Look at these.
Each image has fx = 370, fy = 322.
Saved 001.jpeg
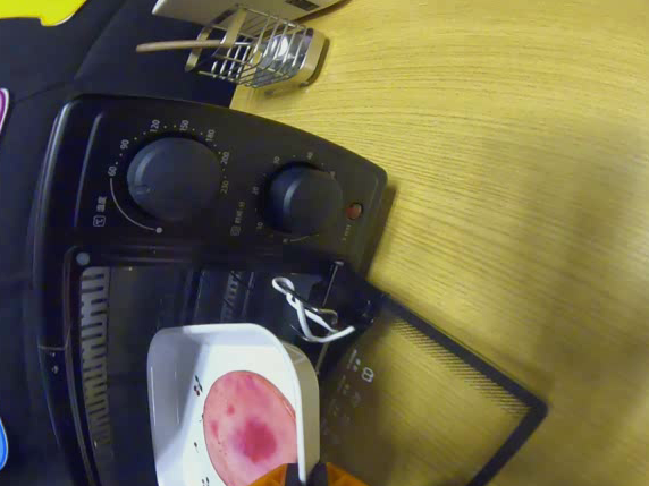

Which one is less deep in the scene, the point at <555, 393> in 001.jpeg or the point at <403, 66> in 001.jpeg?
point at <555, 393> in 001.jpeg

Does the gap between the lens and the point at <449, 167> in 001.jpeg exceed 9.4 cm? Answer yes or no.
Yes.

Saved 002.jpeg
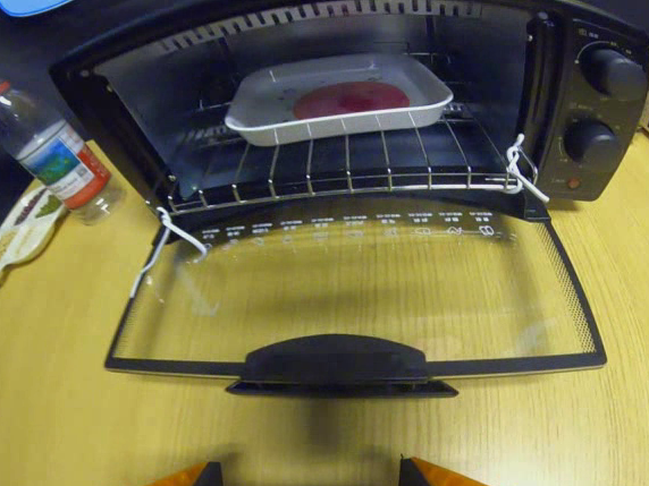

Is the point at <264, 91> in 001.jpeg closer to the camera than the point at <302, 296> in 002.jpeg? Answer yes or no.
No.

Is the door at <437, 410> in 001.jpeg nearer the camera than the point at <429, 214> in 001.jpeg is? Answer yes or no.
Yes.

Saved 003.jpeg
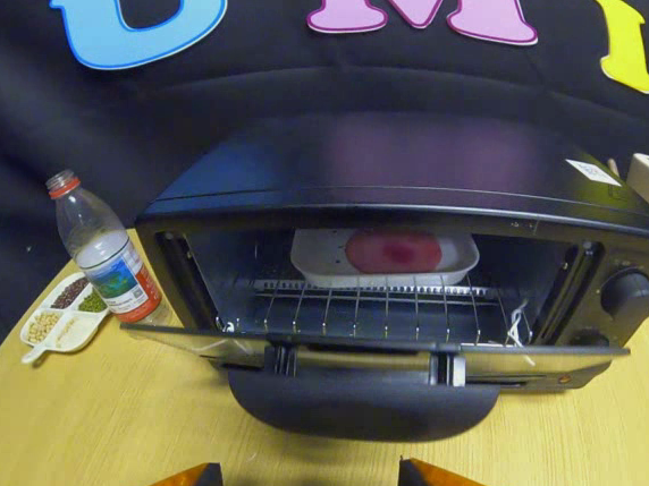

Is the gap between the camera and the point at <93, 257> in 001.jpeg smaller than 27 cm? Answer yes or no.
Yes.

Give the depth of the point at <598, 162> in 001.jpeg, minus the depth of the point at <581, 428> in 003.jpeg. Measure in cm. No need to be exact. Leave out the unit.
-5

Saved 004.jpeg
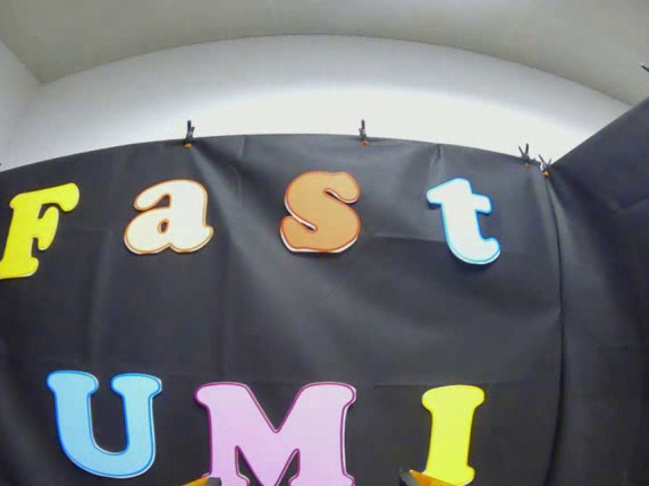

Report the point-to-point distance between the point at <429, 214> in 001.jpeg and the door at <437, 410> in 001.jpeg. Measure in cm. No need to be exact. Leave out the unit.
13

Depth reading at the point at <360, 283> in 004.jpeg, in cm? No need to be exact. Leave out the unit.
82

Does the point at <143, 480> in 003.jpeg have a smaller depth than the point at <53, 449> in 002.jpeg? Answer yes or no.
No.

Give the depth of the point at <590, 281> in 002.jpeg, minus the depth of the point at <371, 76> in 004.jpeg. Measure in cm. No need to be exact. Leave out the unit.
-100

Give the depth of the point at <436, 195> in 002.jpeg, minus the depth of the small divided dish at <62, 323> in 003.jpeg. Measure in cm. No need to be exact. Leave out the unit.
-15

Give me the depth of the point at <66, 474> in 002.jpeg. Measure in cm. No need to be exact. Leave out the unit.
16

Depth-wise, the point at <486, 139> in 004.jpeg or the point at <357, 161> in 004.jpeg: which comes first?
point at <357, 161> in 004.jpeg

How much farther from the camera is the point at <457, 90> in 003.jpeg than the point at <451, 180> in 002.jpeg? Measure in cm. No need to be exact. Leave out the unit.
32

